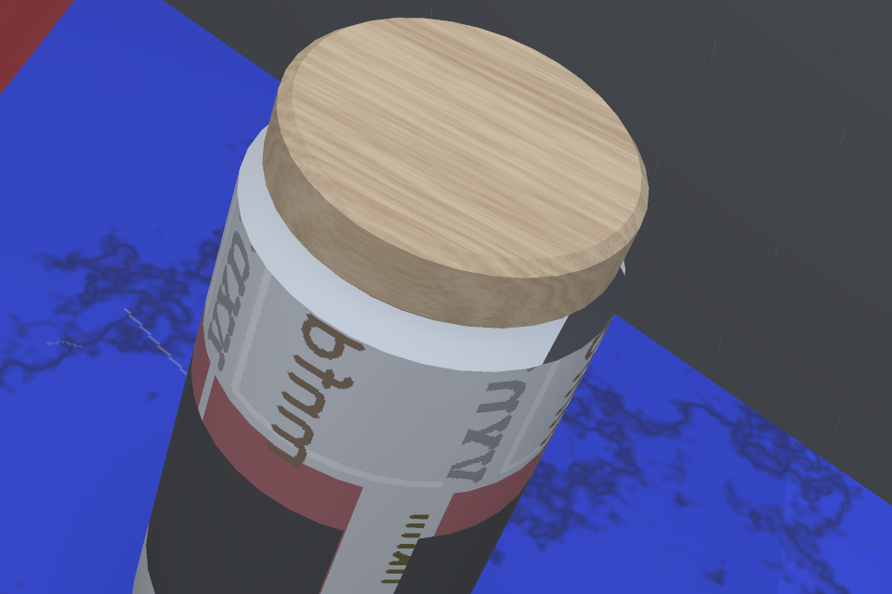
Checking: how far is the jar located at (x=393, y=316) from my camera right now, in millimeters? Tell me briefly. The camera is 240 mm from the jar located at (x=393, y=316).
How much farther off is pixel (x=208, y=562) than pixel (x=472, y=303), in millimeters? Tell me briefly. By about 55 mm.
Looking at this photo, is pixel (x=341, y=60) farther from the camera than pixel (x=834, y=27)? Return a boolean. false
